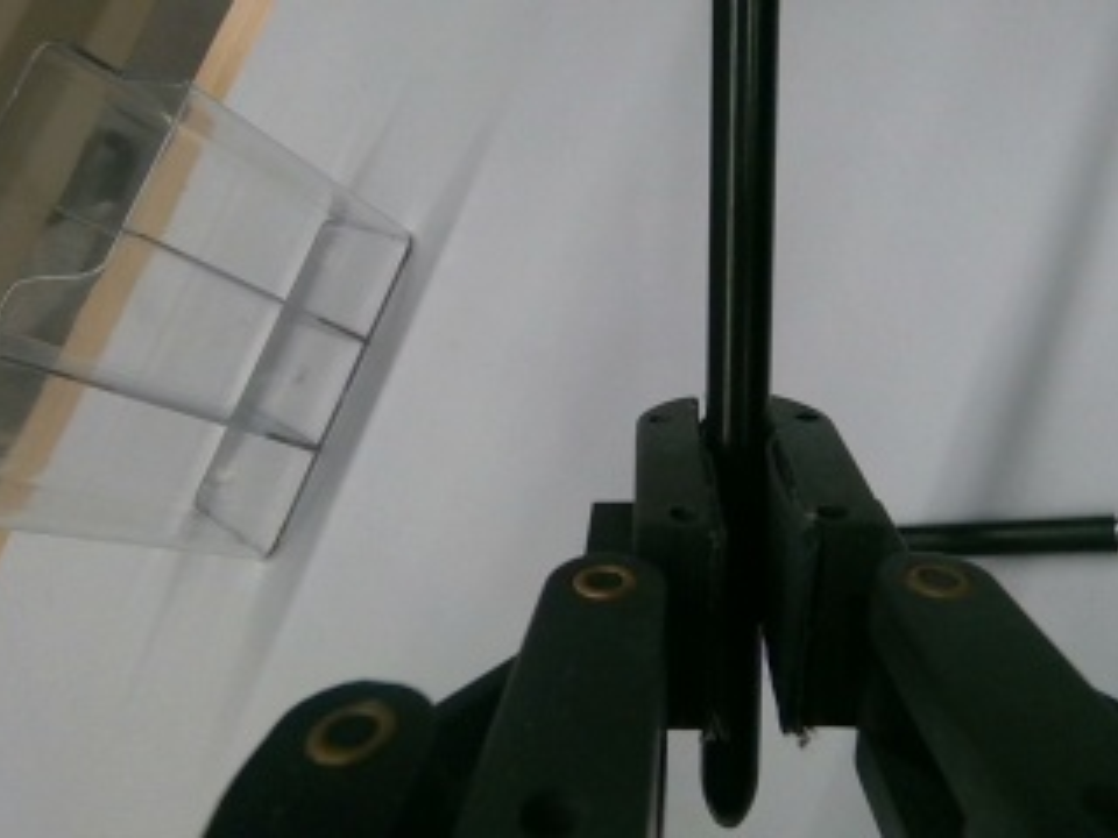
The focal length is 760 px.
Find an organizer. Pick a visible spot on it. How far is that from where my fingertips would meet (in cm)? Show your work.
Where the fingertips would meet: pixel (715, 468), depth ~ 11.4 cm
Organizer: pixel (151, 284), depth ~ 20.5 cm
Ahead = object depth - fingertip depth = 20.5 - 11.4 = 9.1 cm
Right of the fingertips ~ -14.5 cm
Down from the fingertips ~ -4.4 cm
Distance = sqrt(ahead**2 + right**2 + down**2) = sqrt(9.1**2 + (-14.5)**2 + (-4.4)**2) = 17.7 cm
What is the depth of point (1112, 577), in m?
0.146
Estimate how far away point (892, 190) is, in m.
0.192
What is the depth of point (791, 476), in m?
0.084
